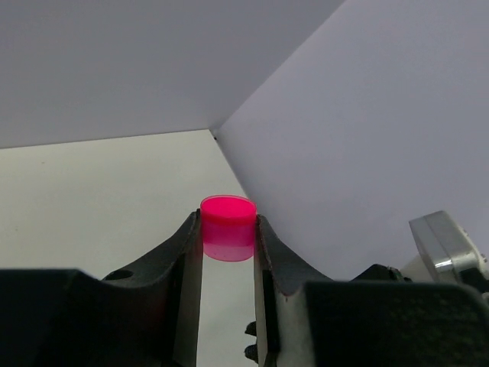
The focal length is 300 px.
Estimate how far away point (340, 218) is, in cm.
74.7
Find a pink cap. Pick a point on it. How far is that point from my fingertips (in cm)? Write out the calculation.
Where the fingertips would meet: pixel (231, 221), depth ≈ 14.9 cm
Pink cap: pixel (228, 215), depth ≈ 13.2 cm
Ahead = object depth - fingertip depth = 13.2 - 14.9 = -1.7 cm
Right of the fingertips ≈ -0.1 cm
Down from the fingertips ≈ -0.4 cm
Total distance = √(ahead² + right² + down²) = √((-1.7)² + (-0.1)² + (-0.4)²) = 1.7 cm
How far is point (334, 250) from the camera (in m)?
0.78
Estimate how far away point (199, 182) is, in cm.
76.2
